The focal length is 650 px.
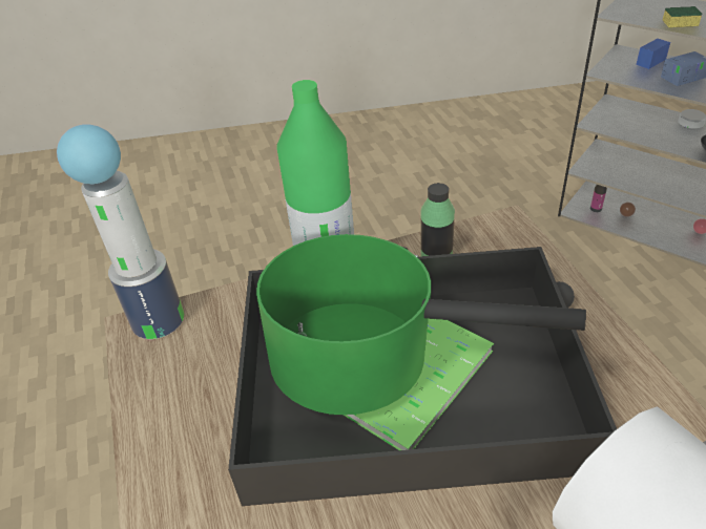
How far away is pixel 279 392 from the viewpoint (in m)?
0.81

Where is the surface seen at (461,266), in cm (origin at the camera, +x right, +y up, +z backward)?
(15.0, -0.2, -88.8)

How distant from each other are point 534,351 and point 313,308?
0.30 meters

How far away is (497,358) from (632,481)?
1.781ft

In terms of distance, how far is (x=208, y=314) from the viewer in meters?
0.93

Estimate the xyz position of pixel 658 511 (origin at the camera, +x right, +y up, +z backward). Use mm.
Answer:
(134, -109, -282)

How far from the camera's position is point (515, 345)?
2.771 feet

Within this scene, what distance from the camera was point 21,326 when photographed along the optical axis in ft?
7.44

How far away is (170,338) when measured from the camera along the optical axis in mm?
900

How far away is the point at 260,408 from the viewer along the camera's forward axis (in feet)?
2.62

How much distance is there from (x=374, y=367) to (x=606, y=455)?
0.41 meters

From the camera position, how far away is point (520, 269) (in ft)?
2.95

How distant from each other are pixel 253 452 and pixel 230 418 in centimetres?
6.2

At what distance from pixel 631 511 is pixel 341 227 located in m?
0.61

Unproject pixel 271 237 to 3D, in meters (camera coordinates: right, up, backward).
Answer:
(-0.319, 0.105, -2.544)

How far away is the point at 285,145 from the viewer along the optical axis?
31.16 inches

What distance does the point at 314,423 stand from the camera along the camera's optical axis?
2.549 feet

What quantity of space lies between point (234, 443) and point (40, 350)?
176.1 centimetres
